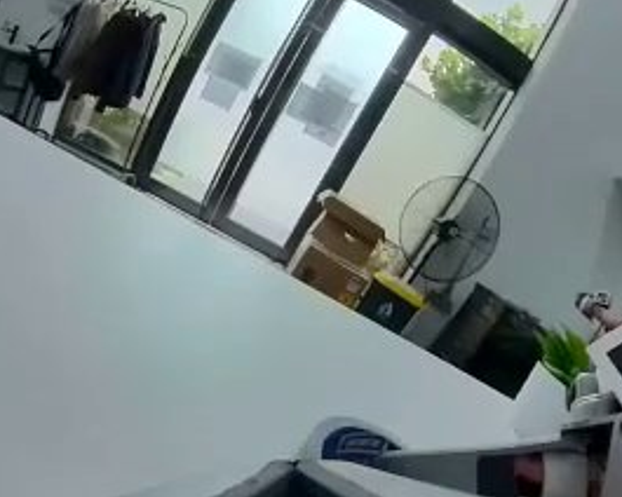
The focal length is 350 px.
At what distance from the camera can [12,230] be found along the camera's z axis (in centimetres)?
26.4

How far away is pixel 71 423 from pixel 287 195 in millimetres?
2957

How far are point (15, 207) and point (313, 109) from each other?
284.5 cm

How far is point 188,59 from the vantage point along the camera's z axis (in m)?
2.759

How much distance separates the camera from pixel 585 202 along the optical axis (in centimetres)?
270.6

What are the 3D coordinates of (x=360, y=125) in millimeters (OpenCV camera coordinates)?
(409, -1025, 2903)

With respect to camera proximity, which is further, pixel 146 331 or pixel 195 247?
pixel 195 247

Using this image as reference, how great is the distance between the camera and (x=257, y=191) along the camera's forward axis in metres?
3.051

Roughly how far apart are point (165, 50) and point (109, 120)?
2.806ft

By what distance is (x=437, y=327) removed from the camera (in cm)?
273.5

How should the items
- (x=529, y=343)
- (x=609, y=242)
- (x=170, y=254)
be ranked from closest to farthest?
(x=170, y=254)
(x=529, y=343)
(x=609, y=242)

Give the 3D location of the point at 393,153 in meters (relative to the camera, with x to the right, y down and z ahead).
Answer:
(0.686, -0.802, 2.941)

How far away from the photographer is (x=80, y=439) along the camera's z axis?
14.9 centimetres

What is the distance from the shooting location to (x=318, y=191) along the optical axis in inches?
118.68

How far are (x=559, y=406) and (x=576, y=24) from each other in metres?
3.480

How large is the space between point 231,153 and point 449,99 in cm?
188.9

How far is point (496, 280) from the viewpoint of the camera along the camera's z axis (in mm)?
2851

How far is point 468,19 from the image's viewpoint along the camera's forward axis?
103.93 inches

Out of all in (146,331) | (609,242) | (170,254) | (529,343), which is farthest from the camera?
(609,242)

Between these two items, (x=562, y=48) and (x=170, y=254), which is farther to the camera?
(x=562, y=48)

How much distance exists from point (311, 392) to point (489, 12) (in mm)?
3556

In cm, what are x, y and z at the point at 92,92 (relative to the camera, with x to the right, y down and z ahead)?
(-157.4, -118.8, 228.0)

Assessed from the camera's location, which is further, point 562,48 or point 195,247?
point 562,48
